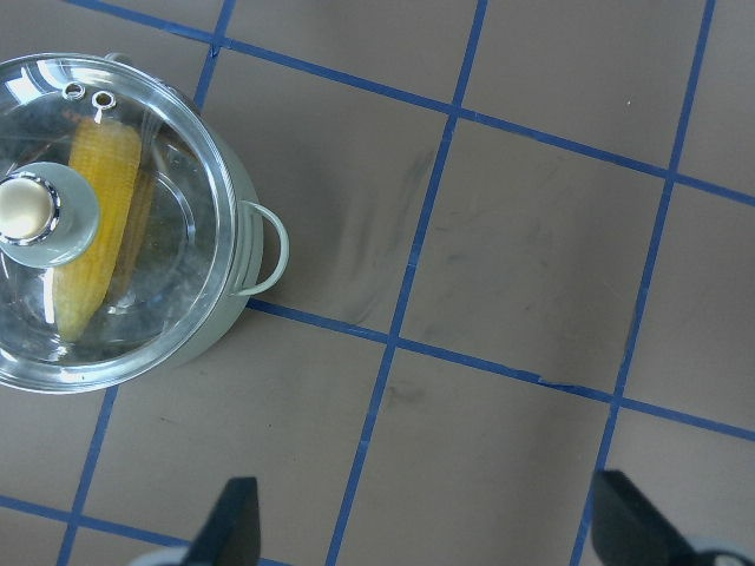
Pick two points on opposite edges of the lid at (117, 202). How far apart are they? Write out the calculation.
Physical size ≈ 22.8 cm
Endpoints: (117, 63), (117, 382)
Size in the image = 382 - 63 = 319 px
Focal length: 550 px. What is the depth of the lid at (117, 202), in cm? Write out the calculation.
Distance from the camera = focal length · physical size / size in the image = 550 · 22.8 / 319 = 39.3 cm
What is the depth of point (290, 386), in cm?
52.6
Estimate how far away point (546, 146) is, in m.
0.551
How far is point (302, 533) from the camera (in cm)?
52.3
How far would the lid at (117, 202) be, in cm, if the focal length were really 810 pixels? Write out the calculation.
Distance from the camera = focal length · physical size / size in the image = 810 · 22.8 / 319 = 57.9 cm
